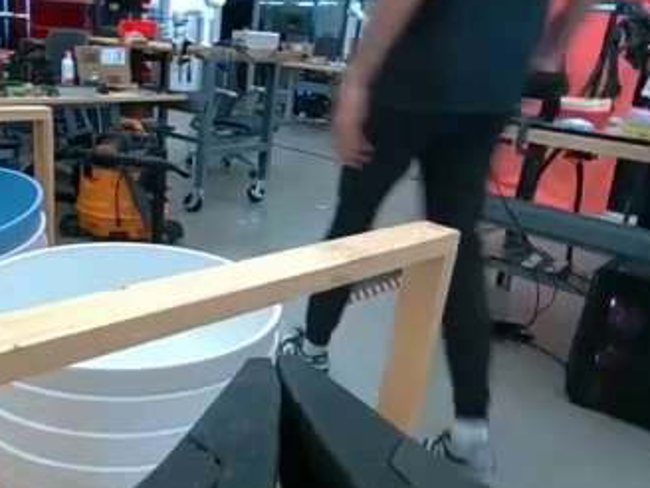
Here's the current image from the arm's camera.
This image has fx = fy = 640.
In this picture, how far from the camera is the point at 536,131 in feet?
8.1
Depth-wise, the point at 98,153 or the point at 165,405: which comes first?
point at 165,405
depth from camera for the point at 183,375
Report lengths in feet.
0.8
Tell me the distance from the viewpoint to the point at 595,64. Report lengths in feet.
9.8
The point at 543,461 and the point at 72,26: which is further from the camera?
point at 72,26
